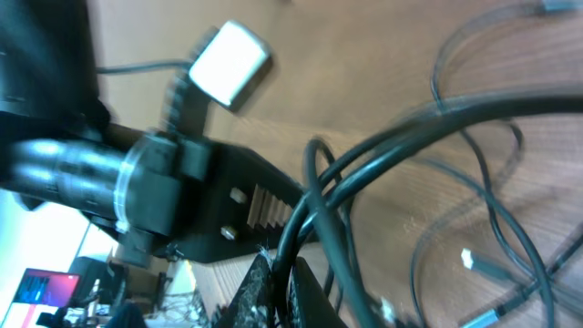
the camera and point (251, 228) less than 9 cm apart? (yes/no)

no

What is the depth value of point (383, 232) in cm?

I'd estimate 32.1 cm.

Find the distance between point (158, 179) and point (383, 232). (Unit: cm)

Roughly 25.6 cm in a straight line.

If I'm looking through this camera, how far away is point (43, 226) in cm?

Depth: 296.1 cm.

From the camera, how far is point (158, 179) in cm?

About 13.5 cm.

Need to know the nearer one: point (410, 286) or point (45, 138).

Point (45, 138) is closer to the camera.

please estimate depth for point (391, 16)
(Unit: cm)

I'd say 44.5 cm.

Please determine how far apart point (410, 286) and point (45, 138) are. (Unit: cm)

About 30.1 cm.

